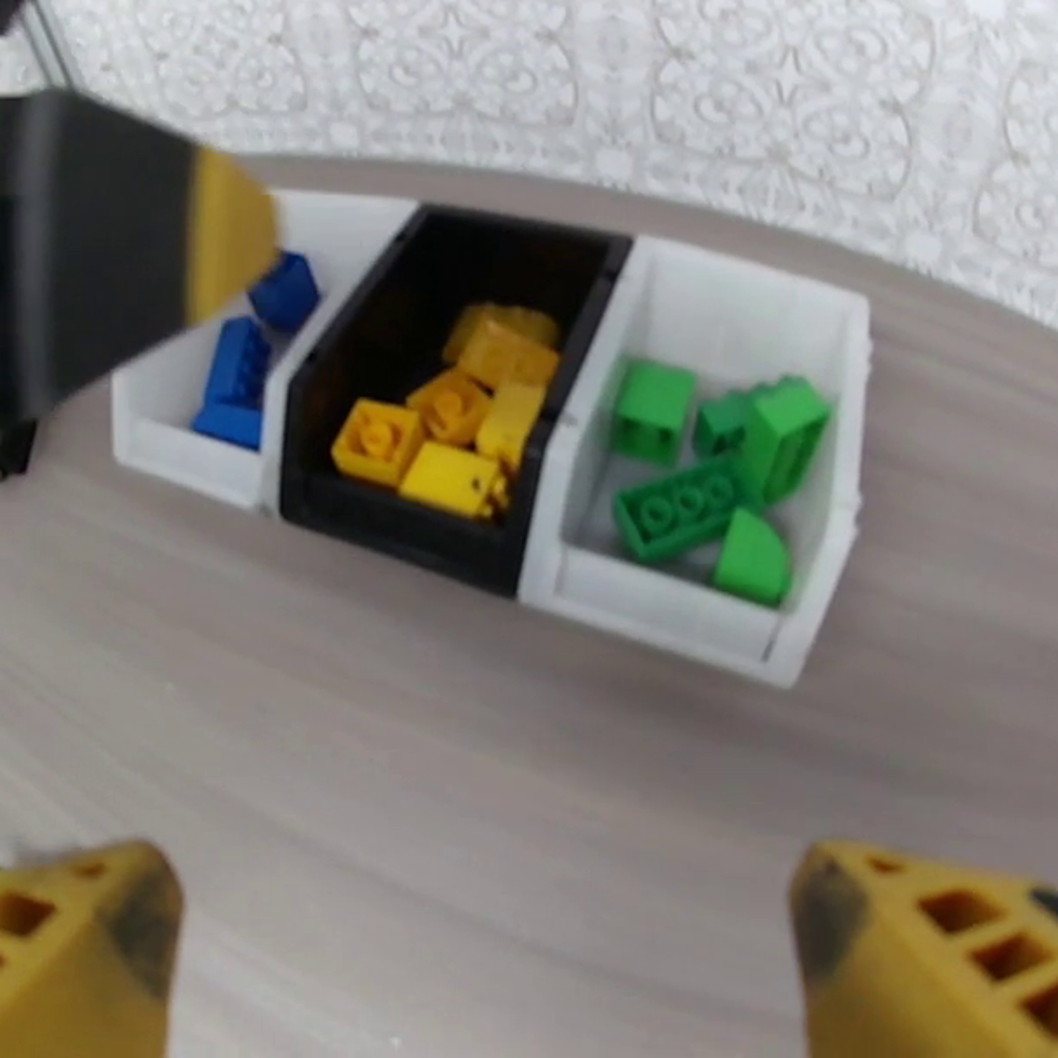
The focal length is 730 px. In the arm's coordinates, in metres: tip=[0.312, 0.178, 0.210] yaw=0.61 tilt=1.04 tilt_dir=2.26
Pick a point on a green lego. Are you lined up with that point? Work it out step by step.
Green lego: pixel (656, 390)
Going straight down, the gripper lands at: (562, 921)
Error right in the picture ≈ 0.057 m
Error up in the picture ≈ 0.232 m
Picture right, in the arm's axes = (cos(yaw), sin(yaw)) = (cos(0.61), sin(0.61)) = (0.820, 0.573)
Picture up, in the arm's axes = (-sin(yaw), cos(yaw)) = (-0.573, 0.820)
Move = error right · picture right + error up · picture up = 0.057 · (0.820, 0.573) + 0.232 · (-0.573, 0.820) = (-0.086, 0.223) m
New position = tip + move = (0.312, 0.178) + (-0.086, 0.223) = (0.226, 0.401) m
Distance to move = √((-0.086)² + 0.223²) = 0.239 m
Lined up (within 0.02 m)? 0.239 ≥ 0.02, so no
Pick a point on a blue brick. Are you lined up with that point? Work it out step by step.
Blue brick: pixel (284, 294)
Going straight down, the gripper lands at: (562, 921)
Error right in the picture ≈ -0.147 m
Error up in the picture ≈ 0.332 m
Picture right, in the arm's axes = (cos(yaw), sin(yaw)) = (cos(0.61), sin(0.61)) = (0.820, 0.573)
Picture up, in the arm's axes = (-sin(yaw), cos(yaw)) = (-0.573, 0.820)
Move = error right · picture right + error up · picture up = -0.147 · (0.820, 0.573) + 0.332 · (-0.573, 0.820) = (-0.311, 0.188) m
New position = tip + move = (0.312, 0.178) + (-0.311, 0.188) = (0.001, 0.366) m
Distance to move = √((-0.311)² + 0.188²) = 0.363 m
Lined up (within 0.02 m)? 0.363 ≥ 0.02, so no
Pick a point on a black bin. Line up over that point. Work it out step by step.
Black bin: pixel (453, 258)
Going straight down, the gripper lands at: (562, 921)
Error right in the picture ≈ -0.041 m
Error up in the picture ≈ 0.322 m
Picture right, in the arm's axes = (cos(yaw), sin(yaw)) = (cos(0.61), sin(0.61)) = (0.820, 0.573)
Picture up, in the arm's axes = (-sin(yaw), cos(yaw)) = (-0.573, 0.820)
Move = error right · picture right + error up · picture up = -0.041 · (0.820, 0.573) + 0.322 · (-0.573, 0.820) = (-0.218, 0.241) m
New position = tip + move = (0.312, 0.178) + (-0.218, 0.241) = (0.094, 0.419) m
Distance to move = √((-0.218)² + 0.241²) = 0.325 m
Lined up before the move (within 0.02 m)? 0.325 ≥ 0.02, so no
